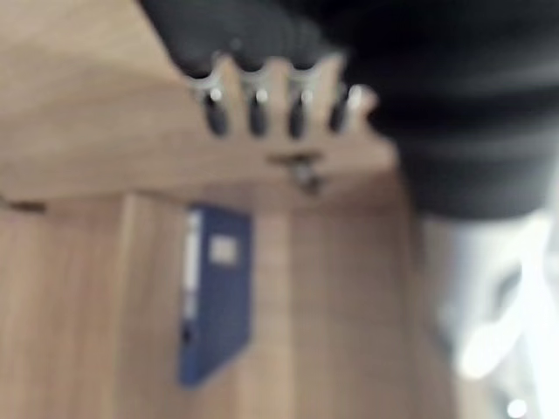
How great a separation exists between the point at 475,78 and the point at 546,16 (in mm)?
17

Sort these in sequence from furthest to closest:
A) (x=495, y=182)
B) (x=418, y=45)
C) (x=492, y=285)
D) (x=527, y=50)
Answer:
(x=492, y=285) → (x=495, y=182) → (x=418, y=45) → (x=527, y=50)

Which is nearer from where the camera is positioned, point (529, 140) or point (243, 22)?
point (529, 140)

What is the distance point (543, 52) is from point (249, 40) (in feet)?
0.322

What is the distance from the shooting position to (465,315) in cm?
14.3

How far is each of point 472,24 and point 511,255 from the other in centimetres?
9.4

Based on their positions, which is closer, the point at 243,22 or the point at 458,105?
the point at 458,105

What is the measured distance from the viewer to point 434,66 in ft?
0.247

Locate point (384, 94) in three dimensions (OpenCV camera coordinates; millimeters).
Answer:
(33, -43, 90)

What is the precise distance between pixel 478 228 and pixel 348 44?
86 millimetres

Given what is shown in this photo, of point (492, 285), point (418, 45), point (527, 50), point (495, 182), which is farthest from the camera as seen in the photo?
point (492, 285)

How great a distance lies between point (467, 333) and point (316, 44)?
16.4 cm

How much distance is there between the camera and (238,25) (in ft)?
0.343

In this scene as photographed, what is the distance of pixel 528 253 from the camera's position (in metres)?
0.118

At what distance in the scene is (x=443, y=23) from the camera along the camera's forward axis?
6.9 cm

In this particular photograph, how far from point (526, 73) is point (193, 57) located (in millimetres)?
118

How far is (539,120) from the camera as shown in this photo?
0.074m

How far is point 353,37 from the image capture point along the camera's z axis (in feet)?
0.278

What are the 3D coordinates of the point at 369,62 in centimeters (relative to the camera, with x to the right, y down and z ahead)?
(2.6, -5.1, 8.5)

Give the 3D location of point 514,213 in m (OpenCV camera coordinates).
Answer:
(0.086, -0.004, 0.102)

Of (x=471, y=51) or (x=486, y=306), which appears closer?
(x=471, y=51)

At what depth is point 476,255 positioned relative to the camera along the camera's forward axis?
119 mm

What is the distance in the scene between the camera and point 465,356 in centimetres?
16.1
